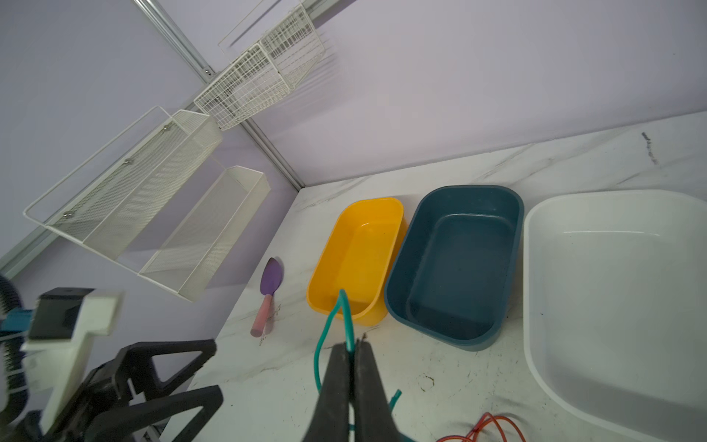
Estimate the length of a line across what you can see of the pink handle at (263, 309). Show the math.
Physical size ≈ 9.7 cm
Edges: (255, 336), (269, 294)
Apparent size = √((269 − 255)² + (336 − 294)²) = 44 px
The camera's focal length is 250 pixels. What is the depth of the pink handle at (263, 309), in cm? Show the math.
Depth = focal length × physical size ÷ apparent size = 250 × 9.7 ÷ 44 = 55.1 cm
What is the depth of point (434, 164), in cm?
60.8
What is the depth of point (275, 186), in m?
0.88
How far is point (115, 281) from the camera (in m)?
0.54
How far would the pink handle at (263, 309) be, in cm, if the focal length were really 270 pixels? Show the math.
Depth = focal length × physical size ÷ apparent size = 270 × 9.7 ÷ 44 = 59.5 cm
